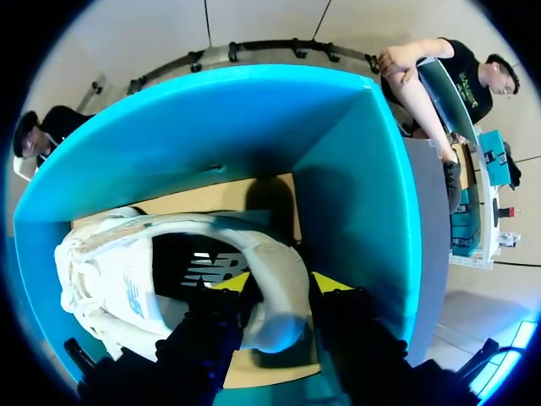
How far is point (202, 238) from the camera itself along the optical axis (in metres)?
0.122

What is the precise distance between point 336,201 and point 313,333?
17.6 cm

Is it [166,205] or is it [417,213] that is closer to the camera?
[417,213]

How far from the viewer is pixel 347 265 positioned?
10.0 centimetres

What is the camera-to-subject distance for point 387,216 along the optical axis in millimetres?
60

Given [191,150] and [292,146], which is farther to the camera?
[292,146]

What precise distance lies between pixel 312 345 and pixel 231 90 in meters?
0.257

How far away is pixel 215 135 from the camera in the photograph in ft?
0.244

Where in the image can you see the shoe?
[128, 279]

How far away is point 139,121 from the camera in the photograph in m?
0.043

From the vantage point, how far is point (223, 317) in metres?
0.067

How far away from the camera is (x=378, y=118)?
52mm

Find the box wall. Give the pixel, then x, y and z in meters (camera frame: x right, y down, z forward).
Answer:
(355, 212), at (0.036, 0.002, 0.083)

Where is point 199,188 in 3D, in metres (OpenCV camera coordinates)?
(-0.083, -0.020, 0.165)

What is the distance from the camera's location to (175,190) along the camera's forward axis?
15.1 centimetres

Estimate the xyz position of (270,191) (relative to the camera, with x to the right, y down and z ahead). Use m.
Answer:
(-0.011, -0.016, 0.177)

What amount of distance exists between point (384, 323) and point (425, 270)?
0.867 feet

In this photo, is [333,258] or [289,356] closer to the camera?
[333,258]

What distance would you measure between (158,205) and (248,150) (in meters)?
0.128
